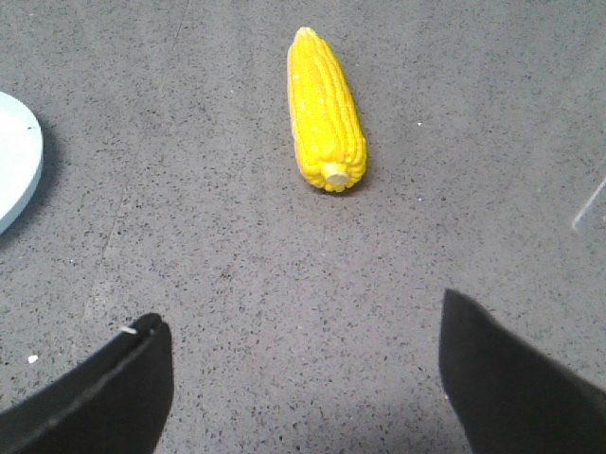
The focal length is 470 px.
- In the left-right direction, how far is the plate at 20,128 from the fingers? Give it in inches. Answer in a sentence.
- The side offset from the fingertips to the plate at 20,128 works out to 8.8 inches left.
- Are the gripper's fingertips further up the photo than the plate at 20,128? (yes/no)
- No.
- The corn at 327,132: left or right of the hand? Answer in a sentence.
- Aligning the TCP with the corn at 327,132 requires a shift to the right.
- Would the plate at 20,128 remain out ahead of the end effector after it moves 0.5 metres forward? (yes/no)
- No.
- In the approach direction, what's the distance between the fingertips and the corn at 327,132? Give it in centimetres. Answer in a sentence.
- The along-axis distance from the fingertips to the corn at 327,132 works out to 22.1 centimetres.
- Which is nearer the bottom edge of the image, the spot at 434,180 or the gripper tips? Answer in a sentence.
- The gripper tips are nearer the bottom of the image than the spot at 434,180.
